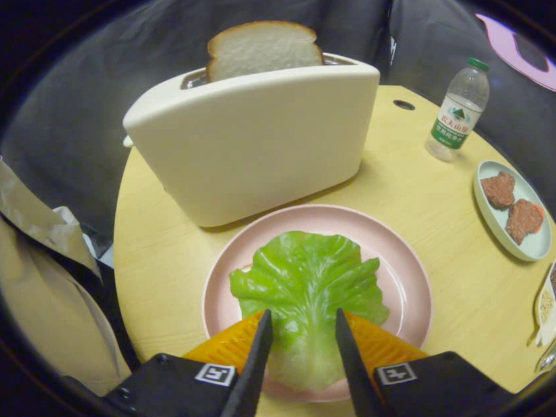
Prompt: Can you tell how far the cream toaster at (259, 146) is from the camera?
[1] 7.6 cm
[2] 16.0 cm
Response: 2

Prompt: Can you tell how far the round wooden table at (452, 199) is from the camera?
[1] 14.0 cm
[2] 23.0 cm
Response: 2

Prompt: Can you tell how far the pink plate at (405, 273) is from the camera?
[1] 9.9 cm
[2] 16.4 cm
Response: 2

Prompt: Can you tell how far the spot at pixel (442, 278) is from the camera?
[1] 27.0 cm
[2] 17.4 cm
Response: 2

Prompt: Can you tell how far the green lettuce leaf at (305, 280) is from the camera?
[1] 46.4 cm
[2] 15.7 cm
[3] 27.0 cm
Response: 2

